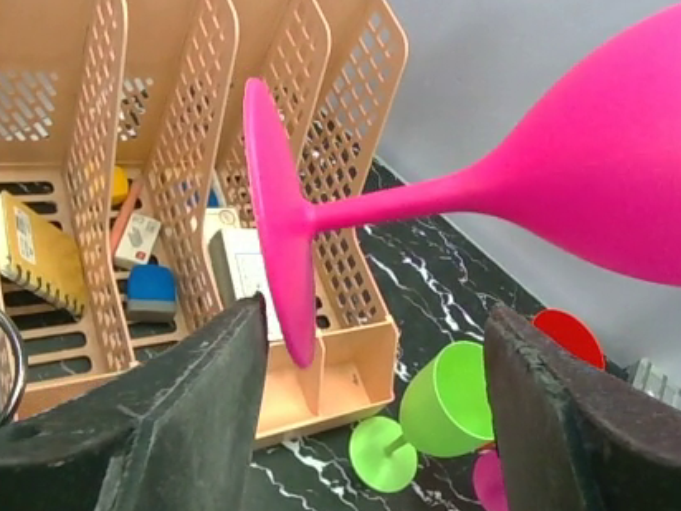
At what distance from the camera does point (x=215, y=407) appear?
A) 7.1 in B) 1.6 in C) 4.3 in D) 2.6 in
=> C) 4.3 in
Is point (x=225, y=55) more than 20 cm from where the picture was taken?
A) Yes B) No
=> A) Yes
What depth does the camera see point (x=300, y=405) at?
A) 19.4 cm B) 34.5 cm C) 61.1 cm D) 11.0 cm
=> C) 61.1 cm
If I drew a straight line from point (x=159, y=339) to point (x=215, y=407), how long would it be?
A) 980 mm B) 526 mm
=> B) 526 mm
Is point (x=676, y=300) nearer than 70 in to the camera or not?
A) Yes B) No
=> A) Yes
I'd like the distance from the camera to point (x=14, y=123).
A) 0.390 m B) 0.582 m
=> B) 0.582 m
